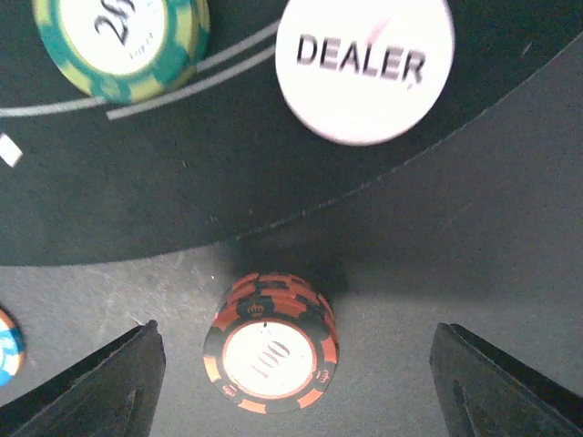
In three-dimensional space, how far apart are point (246, 268) and point (109, 370), in centimeters? 5.7
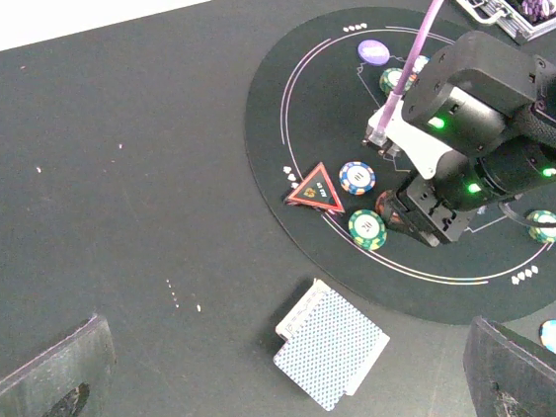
In three-dimensional space, how far apart are point (192, 74) and point (280, 327), in centimeters? 33.1
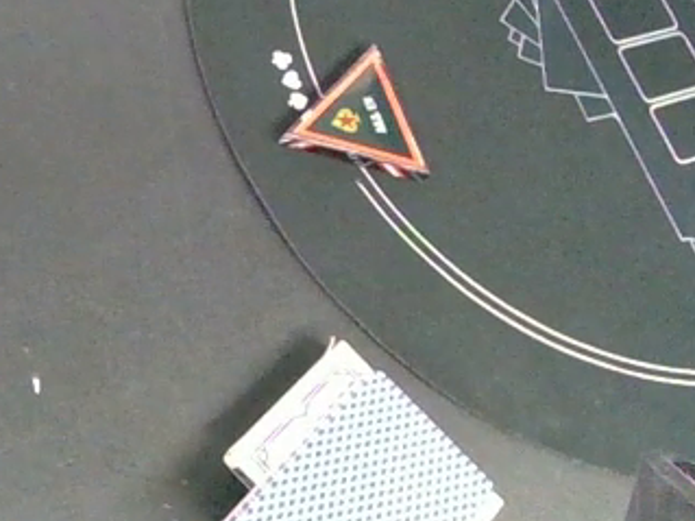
In three-dimensional space, how far apart are point (388, 208) and point (194, 306), in centimeters? 10.0
